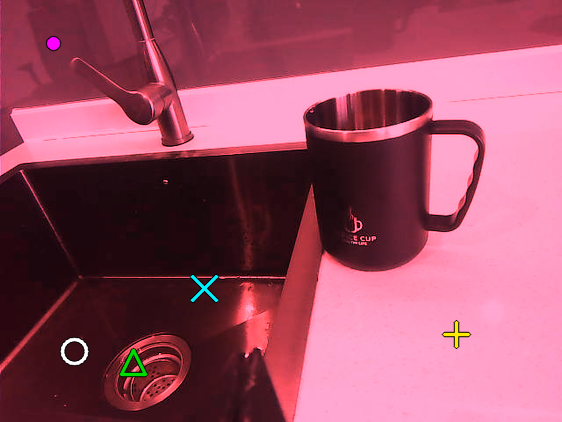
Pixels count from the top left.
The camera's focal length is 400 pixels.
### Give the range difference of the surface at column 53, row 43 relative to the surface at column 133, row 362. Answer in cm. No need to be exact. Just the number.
16

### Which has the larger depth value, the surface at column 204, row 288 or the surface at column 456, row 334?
surface at column 204, row 288

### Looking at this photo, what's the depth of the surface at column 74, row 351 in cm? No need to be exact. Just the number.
49

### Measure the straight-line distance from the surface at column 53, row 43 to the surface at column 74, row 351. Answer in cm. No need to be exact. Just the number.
46

